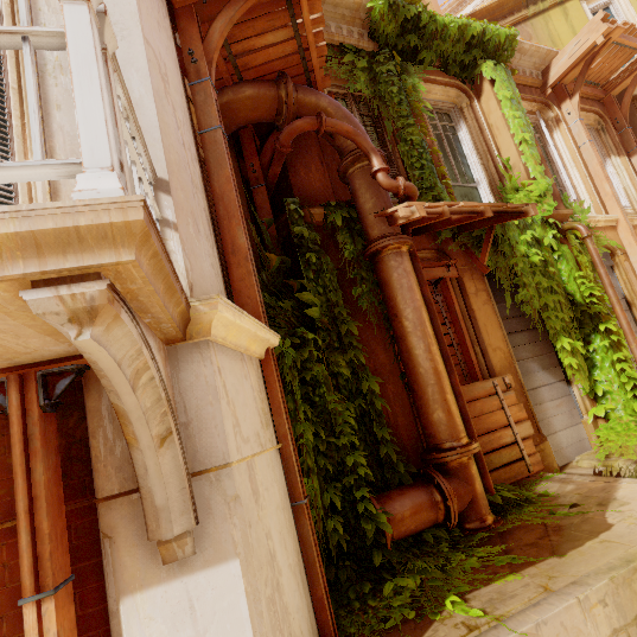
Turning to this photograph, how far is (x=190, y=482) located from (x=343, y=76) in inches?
304

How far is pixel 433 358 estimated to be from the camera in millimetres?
4722

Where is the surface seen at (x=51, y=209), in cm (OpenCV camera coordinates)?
(-78, -32, 116)

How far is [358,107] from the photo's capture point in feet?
25.9

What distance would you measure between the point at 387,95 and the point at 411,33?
5.07ft

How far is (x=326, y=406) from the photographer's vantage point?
4110mm

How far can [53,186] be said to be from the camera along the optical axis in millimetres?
2678

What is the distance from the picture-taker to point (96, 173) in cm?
127

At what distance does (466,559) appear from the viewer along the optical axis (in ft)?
11.7

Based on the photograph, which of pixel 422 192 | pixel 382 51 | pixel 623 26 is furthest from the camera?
pixel 623 26

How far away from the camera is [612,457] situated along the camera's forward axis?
18.6 ft

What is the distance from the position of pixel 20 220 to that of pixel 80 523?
1.89 metres

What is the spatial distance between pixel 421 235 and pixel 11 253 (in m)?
6.25

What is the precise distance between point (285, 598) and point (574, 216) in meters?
9.20

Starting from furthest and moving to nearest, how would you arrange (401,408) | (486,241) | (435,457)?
(486,241), (401,408), (435,457)

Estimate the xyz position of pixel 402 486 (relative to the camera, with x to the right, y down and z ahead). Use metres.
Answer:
(0.98, 1.95, 4.26)

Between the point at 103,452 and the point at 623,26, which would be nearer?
the point at 103,452

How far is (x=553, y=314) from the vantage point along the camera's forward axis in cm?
657

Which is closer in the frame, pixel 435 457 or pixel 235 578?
pixel 235 578

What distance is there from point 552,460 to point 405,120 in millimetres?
6625

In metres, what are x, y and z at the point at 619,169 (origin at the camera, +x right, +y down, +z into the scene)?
(8.40, -4.14, 10.35)

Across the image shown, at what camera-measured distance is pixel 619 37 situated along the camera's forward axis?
8896 mm

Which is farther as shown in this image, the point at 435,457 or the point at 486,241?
the point at 486,241
